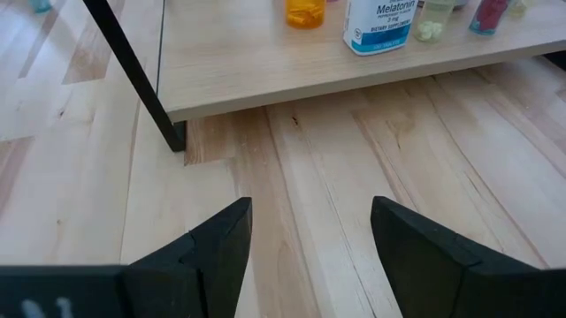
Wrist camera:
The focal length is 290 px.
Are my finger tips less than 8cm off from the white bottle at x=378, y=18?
no
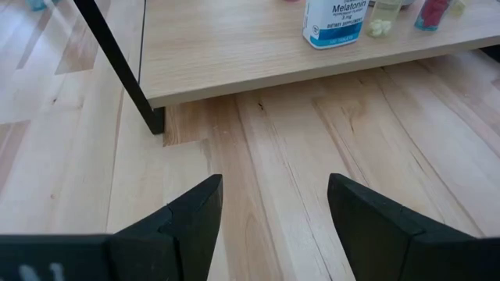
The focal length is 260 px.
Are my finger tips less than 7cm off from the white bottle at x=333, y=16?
no
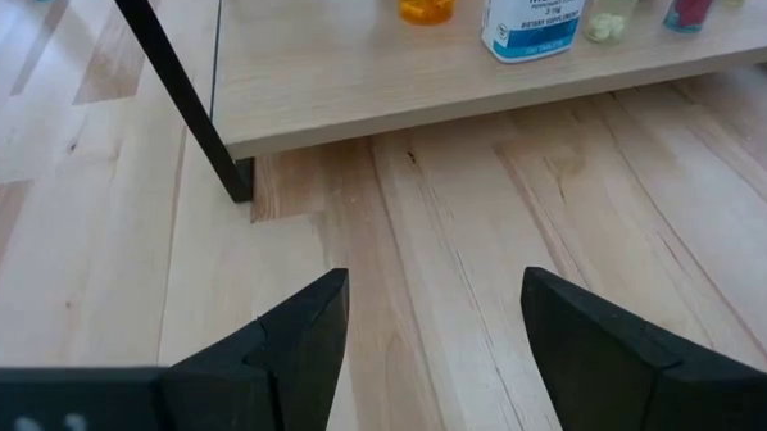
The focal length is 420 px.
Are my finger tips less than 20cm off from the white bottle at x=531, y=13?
yes
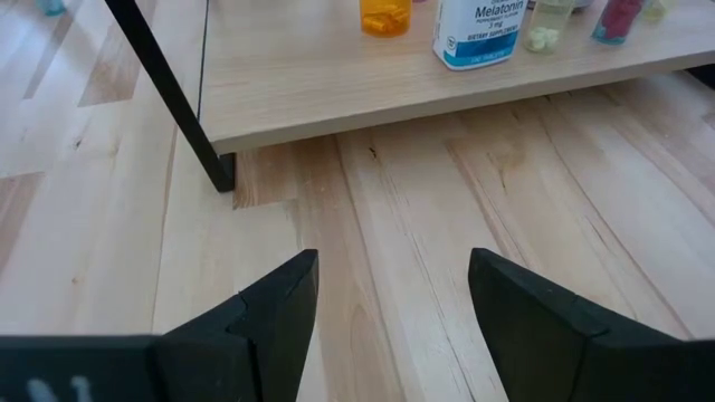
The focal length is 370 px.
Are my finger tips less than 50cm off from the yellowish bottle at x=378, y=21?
yes
